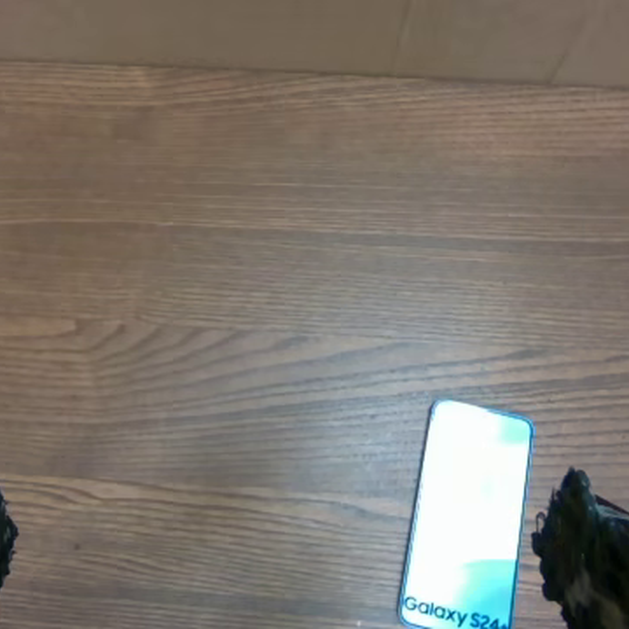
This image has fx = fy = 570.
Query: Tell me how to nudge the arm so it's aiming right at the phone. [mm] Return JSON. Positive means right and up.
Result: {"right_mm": 127, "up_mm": -243}
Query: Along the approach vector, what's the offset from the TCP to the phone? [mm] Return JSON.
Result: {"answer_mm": 220}
